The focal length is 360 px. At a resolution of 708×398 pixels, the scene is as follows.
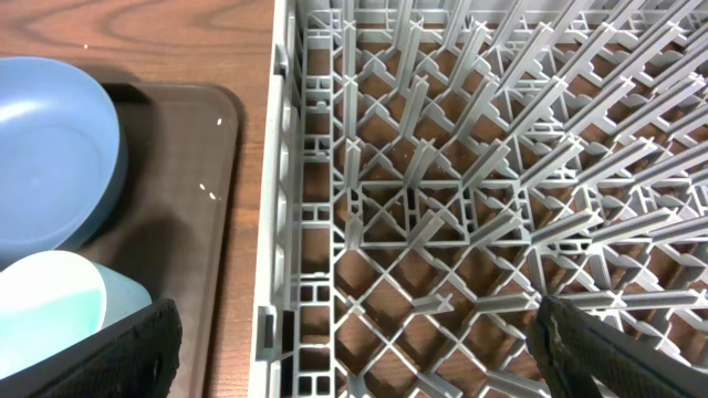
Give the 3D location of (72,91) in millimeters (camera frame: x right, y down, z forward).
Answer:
(-257, -98, 329)

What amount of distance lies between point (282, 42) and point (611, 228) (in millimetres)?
295

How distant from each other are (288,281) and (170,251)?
0.124 meters

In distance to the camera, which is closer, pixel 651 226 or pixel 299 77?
pixel 651 226

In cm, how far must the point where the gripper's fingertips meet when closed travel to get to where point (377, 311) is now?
21.1

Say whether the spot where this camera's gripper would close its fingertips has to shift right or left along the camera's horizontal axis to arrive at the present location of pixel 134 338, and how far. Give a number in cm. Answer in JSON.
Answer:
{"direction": "left", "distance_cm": 4.5}

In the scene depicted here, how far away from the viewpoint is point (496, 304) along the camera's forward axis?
28.2 cm

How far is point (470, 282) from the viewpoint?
11.81 inches

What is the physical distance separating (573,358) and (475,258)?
0.773ft

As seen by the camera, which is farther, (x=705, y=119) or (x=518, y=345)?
(x=705, y=119)

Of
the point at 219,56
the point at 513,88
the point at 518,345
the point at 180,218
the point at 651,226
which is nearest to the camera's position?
the point at 651,226

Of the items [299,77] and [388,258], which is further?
[299,77]

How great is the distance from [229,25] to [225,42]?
0.077 feet

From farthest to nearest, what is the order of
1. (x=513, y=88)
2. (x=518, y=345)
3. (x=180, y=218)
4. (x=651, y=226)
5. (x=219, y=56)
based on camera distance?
(x=219, y=56) > (x=513, y=88) > (x=180, y=218) > (x=518, y=345) > (x=651, y=226)

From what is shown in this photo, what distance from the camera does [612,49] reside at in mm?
379

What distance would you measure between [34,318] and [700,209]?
1.749 feet

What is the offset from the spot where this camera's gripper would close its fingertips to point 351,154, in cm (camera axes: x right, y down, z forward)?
(0.1, -6.5, 15.9)

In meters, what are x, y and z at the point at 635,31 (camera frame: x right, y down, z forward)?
(0.299, -0.174, 0.374)

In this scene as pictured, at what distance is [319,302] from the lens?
286mm

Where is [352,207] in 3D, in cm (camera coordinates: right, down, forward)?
(0.2, 0.9, 31.4)

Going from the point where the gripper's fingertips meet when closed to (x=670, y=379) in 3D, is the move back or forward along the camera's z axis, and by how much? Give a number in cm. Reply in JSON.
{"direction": "back", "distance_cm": 3.6}

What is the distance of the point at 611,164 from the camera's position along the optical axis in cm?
28.6

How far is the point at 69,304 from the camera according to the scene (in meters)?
0.250

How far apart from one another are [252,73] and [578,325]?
0.370m

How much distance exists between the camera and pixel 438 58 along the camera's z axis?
37.3 cm

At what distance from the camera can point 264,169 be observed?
230 mm

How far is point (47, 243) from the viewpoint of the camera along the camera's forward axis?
1.007 ft
